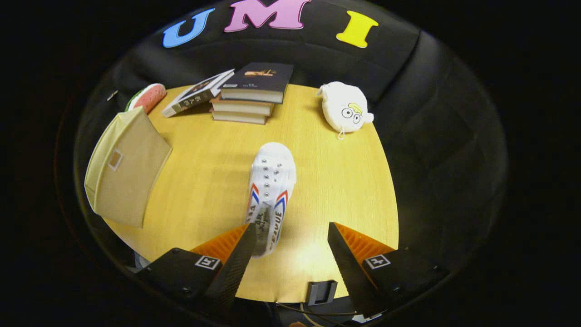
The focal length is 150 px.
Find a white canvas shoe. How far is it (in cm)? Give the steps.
Location: (270, 181)
Edges: (248, 198), (288, 202)
Size in pixels = sqrt((288 - 248)**2 + (202 - 198)**2) = 40 px
Actual size ~ 6.6 cm
Distance from the camera = focal length * actual size / size in pixels = 150 * 6.6 / 40 = 24.8 cm
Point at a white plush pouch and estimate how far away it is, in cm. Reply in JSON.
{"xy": [345, 106], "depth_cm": 34.7}
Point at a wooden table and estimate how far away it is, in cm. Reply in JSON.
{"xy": [345, 181], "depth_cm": 32.5}
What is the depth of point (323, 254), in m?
0.243
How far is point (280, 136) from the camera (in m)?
0.371
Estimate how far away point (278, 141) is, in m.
0.360
